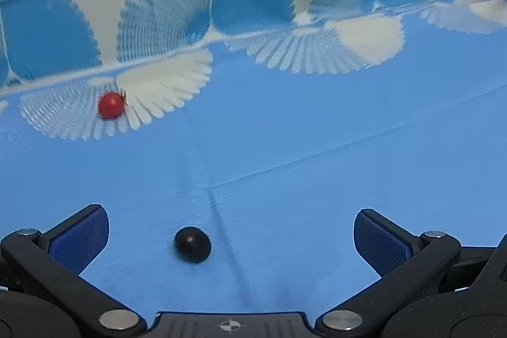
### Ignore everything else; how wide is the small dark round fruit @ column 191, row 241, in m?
Roughly 0.028 m

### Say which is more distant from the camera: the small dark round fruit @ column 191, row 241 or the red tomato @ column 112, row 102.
The red tomato

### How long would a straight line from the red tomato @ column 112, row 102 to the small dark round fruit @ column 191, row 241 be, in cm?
Roughly 21.3 cm

